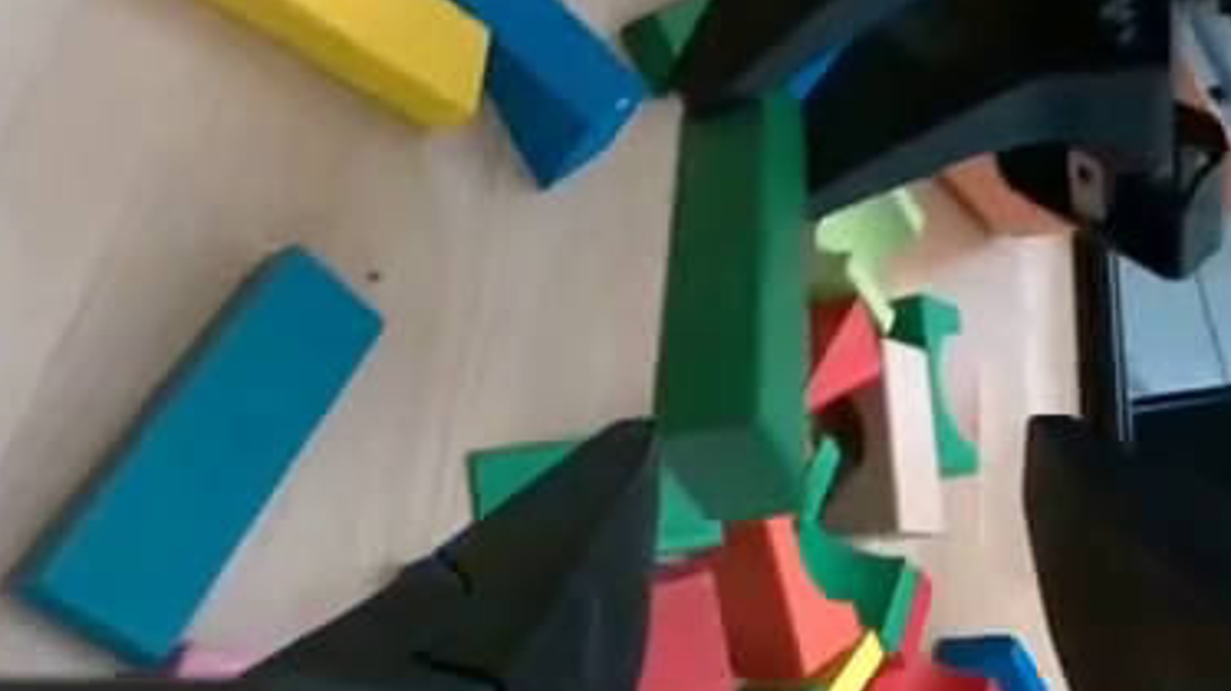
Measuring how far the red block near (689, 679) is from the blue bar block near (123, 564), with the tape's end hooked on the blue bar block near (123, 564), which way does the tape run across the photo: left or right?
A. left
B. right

B. right

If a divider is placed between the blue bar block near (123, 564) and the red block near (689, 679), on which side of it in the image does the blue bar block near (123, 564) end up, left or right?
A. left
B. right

A. left

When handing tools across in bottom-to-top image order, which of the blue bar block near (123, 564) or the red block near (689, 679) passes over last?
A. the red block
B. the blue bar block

B. the blue bar block

